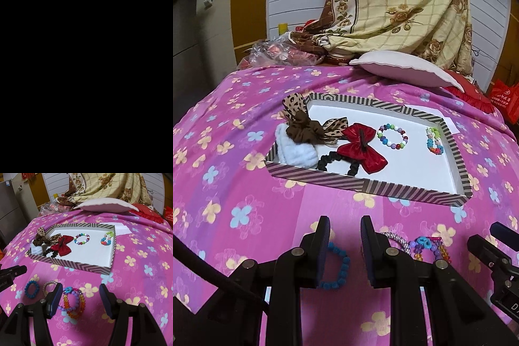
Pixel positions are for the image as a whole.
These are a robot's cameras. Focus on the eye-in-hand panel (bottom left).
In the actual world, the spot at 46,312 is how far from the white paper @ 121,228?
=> 16.2 inches.
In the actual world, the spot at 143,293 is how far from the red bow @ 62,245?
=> 12.0 inches.
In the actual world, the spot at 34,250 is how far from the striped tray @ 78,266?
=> 7.9 inches.
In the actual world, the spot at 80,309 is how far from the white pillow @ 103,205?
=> 21.6 inches.
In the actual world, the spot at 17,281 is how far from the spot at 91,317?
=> 11.9 inches.
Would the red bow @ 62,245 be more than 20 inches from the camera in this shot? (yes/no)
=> No.
